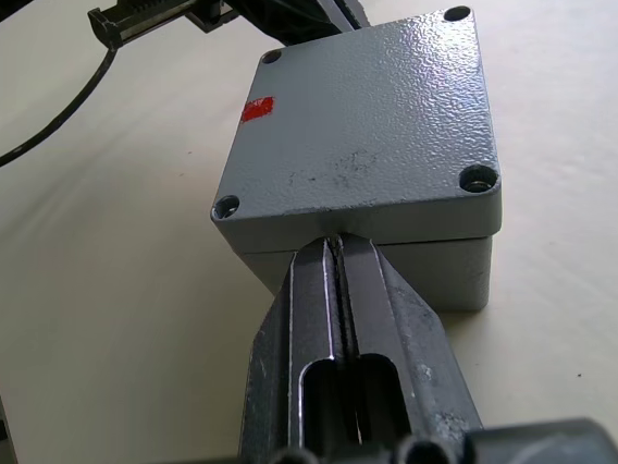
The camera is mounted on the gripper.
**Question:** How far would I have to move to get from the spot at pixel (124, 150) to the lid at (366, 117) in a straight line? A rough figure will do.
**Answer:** Estimated: 8 inches.

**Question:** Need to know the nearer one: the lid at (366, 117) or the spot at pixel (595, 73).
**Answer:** That's the lid at (366, 117).

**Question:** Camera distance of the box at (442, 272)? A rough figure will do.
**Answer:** About 4 inches from the camera.

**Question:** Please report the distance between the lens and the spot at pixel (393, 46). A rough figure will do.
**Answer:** It's about 5 inches away.

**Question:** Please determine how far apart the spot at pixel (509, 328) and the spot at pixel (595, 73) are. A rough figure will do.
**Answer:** Roughly 5 inches in a straight line.

